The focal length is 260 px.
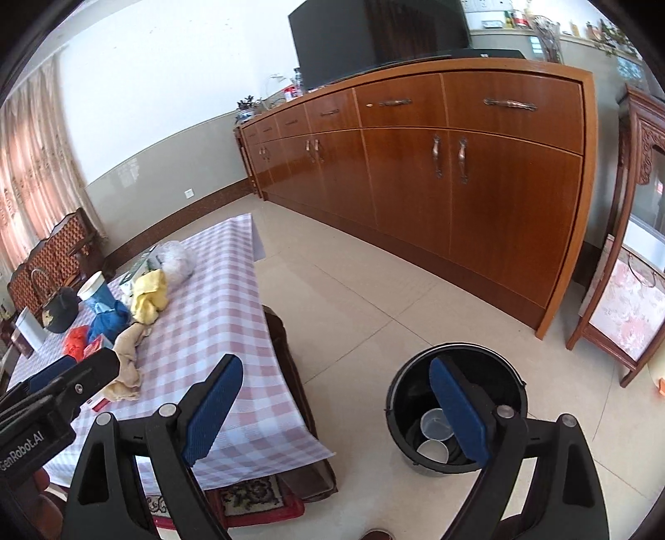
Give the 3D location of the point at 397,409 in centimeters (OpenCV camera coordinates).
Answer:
(10.7, 21.1, 39.3)

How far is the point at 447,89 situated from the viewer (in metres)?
0.479

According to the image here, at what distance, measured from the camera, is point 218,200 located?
2.445 meters

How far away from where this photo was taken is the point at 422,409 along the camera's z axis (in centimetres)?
49.7

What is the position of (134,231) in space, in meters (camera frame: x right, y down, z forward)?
(-2.107, -0.569, 2.032)

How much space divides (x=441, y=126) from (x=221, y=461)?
827mm

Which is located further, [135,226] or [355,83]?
[135,226]

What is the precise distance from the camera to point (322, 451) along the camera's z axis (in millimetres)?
214

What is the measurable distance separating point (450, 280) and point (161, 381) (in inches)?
36.26

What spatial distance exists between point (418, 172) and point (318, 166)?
63.6cm

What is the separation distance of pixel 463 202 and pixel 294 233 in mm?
1052

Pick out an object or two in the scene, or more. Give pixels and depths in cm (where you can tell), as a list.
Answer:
- carved cabinet (631, 265)
- black bin (411, 393): 45.4 cm

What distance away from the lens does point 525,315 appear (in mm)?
648

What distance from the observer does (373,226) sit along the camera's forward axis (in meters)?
1.115

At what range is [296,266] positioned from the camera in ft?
3.937

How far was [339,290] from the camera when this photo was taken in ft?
3.294

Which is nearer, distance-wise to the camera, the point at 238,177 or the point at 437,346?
the point at 437,346

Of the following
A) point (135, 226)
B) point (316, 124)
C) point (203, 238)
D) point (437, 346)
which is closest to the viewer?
point (437, 346)
